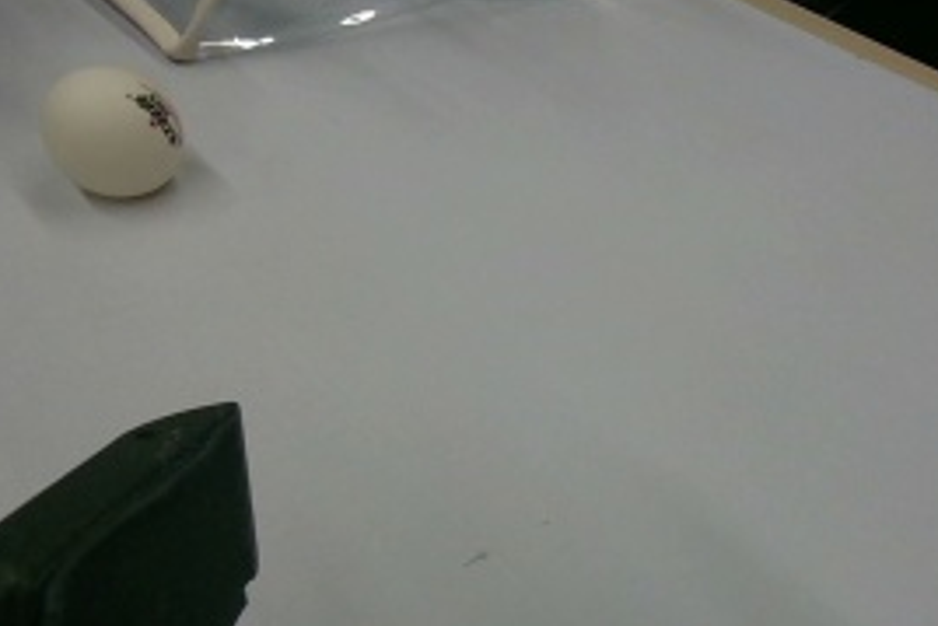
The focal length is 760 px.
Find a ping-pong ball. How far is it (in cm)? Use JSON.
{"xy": [110, 124], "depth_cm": 22.4}
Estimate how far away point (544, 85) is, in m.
0.348
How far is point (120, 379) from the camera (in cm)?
19.5
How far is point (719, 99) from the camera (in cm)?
36.3
